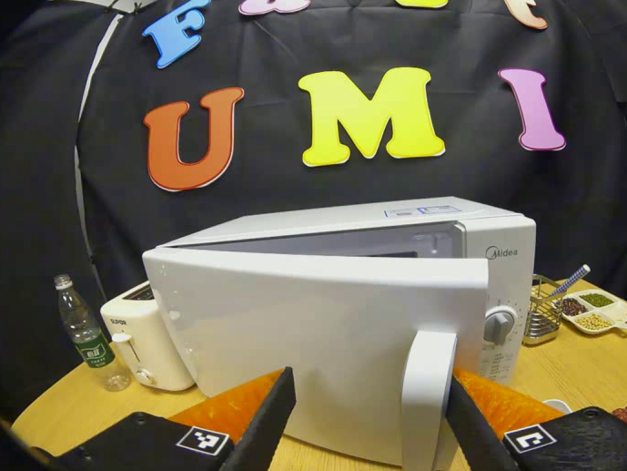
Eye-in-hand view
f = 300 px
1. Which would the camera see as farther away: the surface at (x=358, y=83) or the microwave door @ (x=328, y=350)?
The surface at (x=358, y=83), by depth.
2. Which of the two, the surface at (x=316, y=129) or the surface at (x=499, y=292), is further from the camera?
Looks like the surface at (x=316, y=129).
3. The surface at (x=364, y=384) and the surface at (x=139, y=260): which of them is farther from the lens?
The surface at (x=139, y=260) lies farther out.
